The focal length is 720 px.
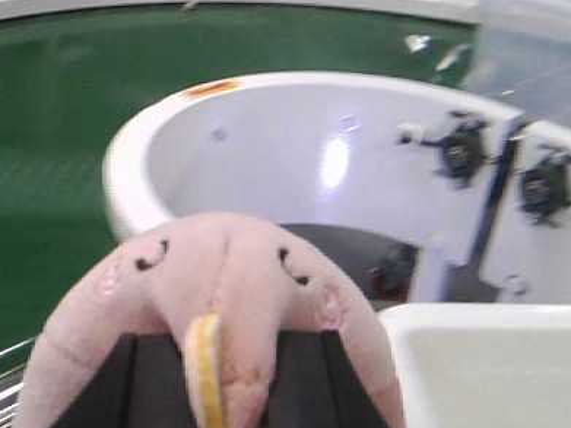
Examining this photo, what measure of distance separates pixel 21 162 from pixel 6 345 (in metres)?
0.311

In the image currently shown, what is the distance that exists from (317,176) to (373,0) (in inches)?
23.43

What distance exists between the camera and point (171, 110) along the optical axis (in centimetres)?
88.4

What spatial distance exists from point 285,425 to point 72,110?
90.6 cm

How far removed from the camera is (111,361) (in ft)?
0.363

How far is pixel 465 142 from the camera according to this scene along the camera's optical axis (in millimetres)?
979

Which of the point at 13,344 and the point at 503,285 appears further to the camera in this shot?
the point at 503,285

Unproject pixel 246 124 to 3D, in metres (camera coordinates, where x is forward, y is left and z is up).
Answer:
(0.987, 0.054, 0.123)

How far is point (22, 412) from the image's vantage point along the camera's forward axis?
0.438ft

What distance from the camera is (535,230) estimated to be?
96.3cm

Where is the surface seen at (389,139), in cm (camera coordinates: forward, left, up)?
(103.8, -14.6, 10.6)

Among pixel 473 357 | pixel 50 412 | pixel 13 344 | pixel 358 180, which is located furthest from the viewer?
pixel 358 180

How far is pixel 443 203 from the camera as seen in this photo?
104.2cm

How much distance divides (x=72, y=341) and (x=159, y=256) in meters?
0.023

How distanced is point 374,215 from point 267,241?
0.960 metres

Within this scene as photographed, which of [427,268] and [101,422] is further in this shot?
[427,268]

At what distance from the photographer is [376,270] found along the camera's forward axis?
42.28 inches

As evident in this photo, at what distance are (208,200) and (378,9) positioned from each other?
71.5 cm

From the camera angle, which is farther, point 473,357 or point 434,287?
point 434,287

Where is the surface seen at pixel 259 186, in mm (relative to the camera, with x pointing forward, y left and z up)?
(1036, 38, 40)

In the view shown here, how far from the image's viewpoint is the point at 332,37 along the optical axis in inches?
52.08

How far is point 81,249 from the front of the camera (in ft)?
2.212

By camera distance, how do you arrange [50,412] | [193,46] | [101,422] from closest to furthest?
1. [101,422]
2. [50,412]
3. [193,46]
